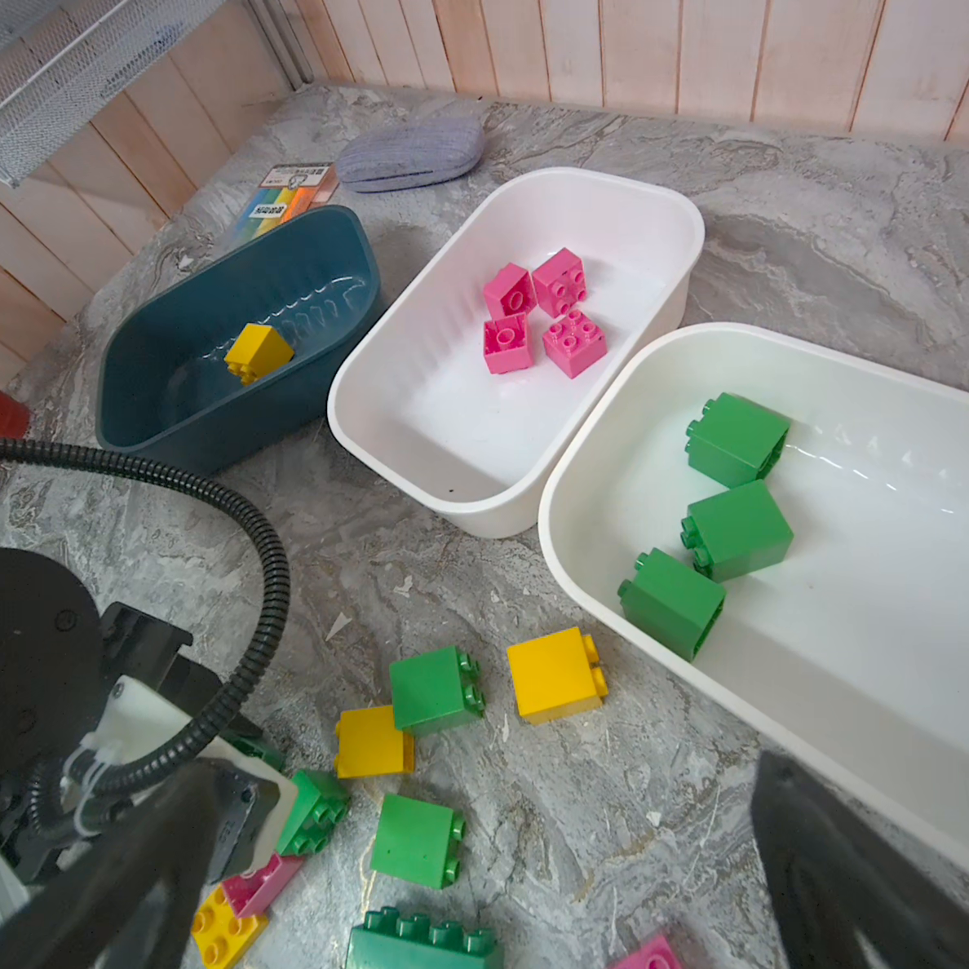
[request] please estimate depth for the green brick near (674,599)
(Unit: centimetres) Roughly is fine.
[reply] It's 26 centimetres away.
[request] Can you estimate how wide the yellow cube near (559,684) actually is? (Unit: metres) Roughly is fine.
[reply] 0.04 metres, roughly.
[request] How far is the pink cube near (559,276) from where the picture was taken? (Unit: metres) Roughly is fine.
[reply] It's roughly 0.38 metres from the lens.
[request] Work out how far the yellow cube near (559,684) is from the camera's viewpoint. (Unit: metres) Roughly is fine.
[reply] I'd say 0.26 metres.
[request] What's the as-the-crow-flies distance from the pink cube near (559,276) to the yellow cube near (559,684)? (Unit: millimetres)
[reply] My estimate is 258 millimetres.
